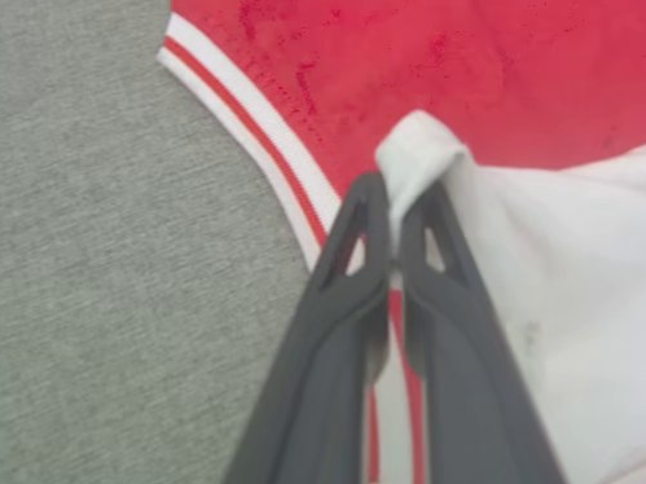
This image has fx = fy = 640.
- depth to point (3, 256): 7.3 in
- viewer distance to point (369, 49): 7.8 in
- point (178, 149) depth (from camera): 7.6 in
